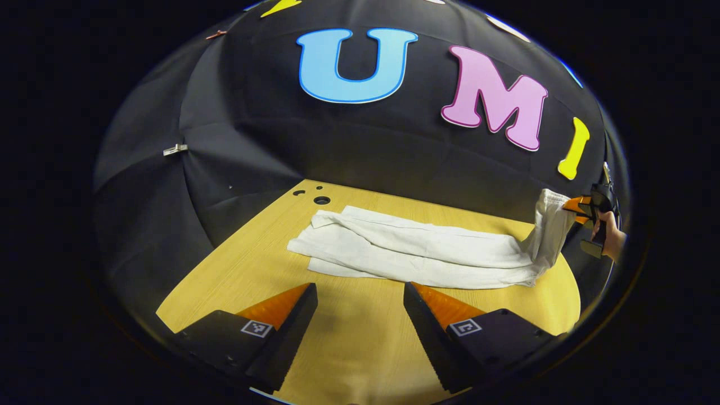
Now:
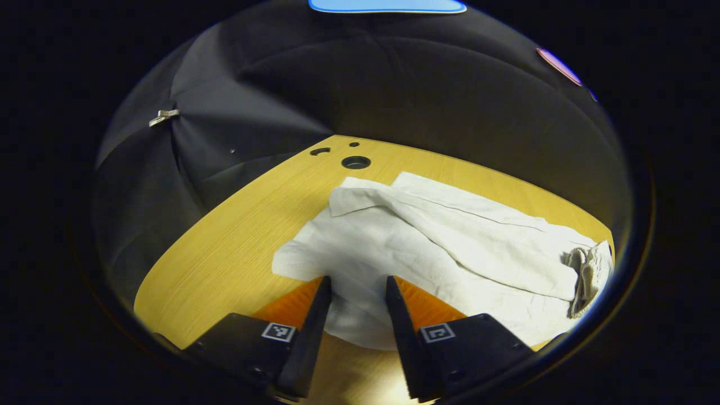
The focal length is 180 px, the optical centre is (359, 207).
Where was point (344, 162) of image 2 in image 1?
[315, 200]
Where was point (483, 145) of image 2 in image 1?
[396, 185]
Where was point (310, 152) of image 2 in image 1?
[293, 193]
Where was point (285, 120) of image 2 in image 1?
[273, 168]
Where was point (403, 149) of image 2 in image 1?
[348, 190]
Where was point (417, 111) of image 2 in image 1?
[356, 168]
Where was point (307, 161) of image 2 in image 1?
[292, 200]
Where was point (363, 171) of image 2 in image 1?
[326, 206]
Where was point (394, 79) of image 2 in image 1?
[343, 150]
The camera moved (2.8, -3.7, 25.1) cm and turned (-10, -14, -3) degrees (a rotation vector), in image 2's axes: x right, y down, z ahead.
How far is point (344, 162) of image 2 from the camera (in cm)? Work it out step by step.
In image 1: (315, 200)
Lens distortion: too large to triangulate
Depth ≈ 31.8 cm
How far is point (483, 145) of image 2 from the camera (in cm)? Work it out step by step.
In image 1: (396, 185)
Lens distortion: too large to triangulate
Depth ≈ 26.9 cm
